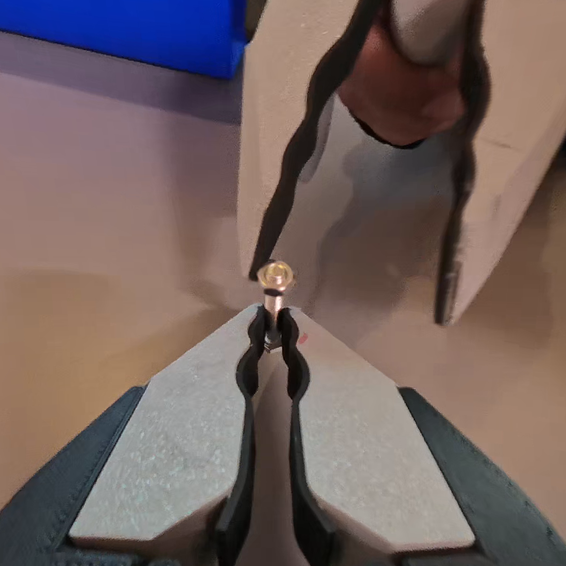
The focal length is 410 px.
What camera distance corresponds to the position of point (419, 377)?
17.7 cm

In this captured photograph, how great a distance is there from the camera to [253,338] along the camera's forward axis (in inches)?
4.52

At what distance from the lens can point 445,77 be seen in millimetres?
170

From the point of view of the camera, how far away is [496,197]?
0.105 meters

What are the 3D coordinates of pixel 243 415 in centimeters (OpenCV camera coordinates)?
(-0.8, 2.9, 8.3)

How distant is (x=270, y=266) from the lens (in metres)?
0.122

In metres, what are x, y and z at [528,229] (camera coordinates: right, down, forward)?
(0.131, -0.025, 0.232)

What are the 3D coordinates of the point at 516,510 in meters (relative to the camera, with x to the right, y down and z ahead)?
(0.039, 0.038, 0.064)

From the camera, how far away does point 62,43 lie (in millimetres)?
278

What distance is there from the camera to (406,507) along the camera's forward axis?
64 millimetres

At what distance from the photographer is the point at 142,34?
0.851 ft

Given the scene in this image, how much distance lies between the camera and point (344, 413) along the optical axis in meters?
0.085
